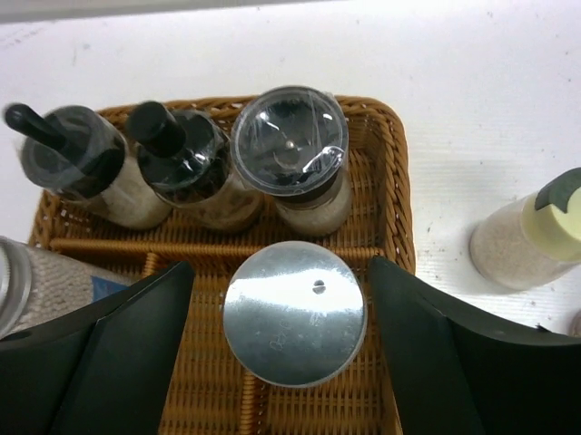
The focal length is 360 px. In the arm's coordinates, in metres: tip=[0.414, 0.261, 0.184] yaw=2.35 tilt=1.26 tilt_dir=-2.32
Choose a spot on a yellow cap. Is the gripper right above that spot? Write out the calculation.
Yellow cap: pixel (551, 212)
Going straight down, the gripper lands at: (280, 266)
Error right in the image ≈ 0.139 m
Error up in the image ≈ 0.036 m
Image right, in the arm's axes = (cos(yaw), sin(yaw)) = (cos(2.35), sin(2.35)) = (-0.703, 0.711)
Image up, in the arm's axes = (-sin(yaw), cos(yaw)) = (-0.711, -0.703)
Move = error right × image right + error up × image up = 0.139 × (-0.703, 0.711) + 0.036 × (-0.711, -0.703) = (-0.123, 0.074) m
Goal = tip + move = (0.414, 0.261) + (-0.123, 0.074) = (0.291, 0.335) m
Distance to move = √((-0.123)² + 0.074²) = 0.144 m
Lined up (within 0.02 m)? 0.144 ≥ 0.02, so no
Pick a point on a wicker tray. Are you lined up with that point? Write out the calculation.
Wicker tray: pixel (214, 398)
Going straight down, the gripper lands at: (280, 266)
Error right in the image ≈ -0.080 m
Error up in the image ≈ -0.062 m
Image right, in the arm's axes = (cos(yaw), sin(yaw)) = (cos(2.35), sin(2.35)) = (-0.703, 0.711)
Image up, in the arm's axes = (-sin(yaw), cos(yaw)) = (-0.711, -0.703)
Move = error right × image right + error up × image up = -0.080 × (-0.703, 0.711) + (-0.062) × (-0.711, -0.703) = (0.100, -0.013) m
Goal = tip + move = (0.414, 0.261) + (0.100, -0.013) = (0.514, 0.248) m
Distance to move = √(0.100² + (-0.013)²) = 0.101 m
Lined up (within 0.02 m)? 0.101 ≥ 0.02, so no
